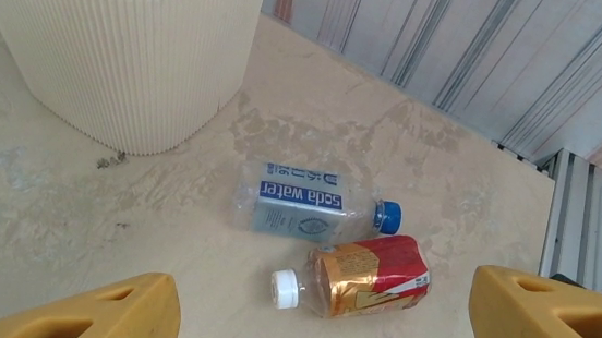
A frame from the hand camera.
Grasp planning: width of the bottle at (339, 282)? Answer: 2.2 inches
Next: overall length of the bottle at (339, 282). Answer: 5.2 inches
